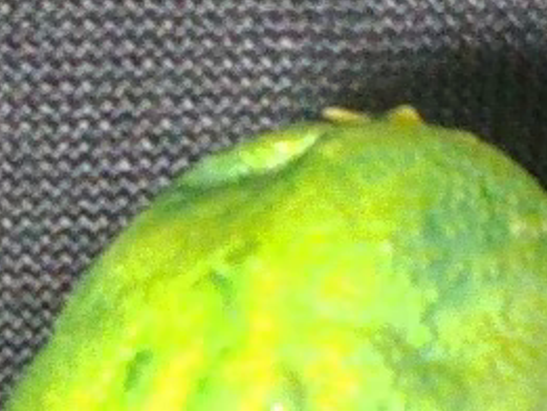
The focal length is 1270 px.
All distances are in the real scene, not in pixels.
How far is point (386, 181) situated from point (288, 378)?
1.7 centimetres

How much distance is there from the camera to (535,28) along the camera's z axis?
4.78 inches

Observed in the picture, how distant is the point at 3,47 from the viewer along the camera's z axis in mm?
123

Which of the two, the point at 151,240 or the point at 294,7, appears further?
the point at 294,7

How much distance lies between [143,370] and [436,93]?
5.4 centimetres

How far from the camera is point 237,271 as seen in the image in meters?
0.08

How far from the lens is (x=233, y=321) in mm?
78

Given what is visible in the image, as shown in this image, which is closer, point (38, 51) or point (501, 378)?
point (501, 378)

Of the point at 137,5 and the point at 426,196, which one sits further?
the point at 137,5

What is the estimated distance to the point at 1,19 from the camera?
12.2 cm

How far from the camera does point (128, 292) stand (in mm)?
84

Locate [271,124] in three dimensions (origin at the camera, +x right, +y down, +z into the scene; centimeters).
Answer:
(0.0, -0.8, 12.3)

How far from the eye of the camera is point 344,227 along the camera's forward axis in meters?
0.08

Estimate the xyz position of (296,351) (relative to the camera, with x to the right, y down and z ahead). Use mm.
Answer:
(1, 9, 76)

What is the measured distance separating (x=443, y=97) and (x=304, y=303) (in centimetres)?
4.9

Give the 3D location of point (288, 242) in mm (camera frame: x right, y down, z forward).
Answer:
(1, 2, 81)

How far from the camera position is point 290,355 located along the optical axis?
7.6 cm

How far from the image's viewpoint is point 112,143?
0.12 meters

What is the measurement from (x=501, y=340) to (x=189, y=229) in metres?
0.02

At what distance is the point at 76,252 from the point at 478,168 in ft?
0.16
